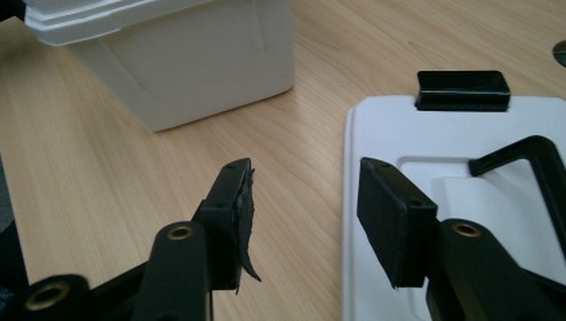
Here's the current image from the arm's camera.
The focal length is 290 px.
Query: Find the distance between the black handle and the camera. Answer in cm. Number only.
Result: 16.9
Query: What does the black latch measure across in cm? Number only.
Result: 3.3
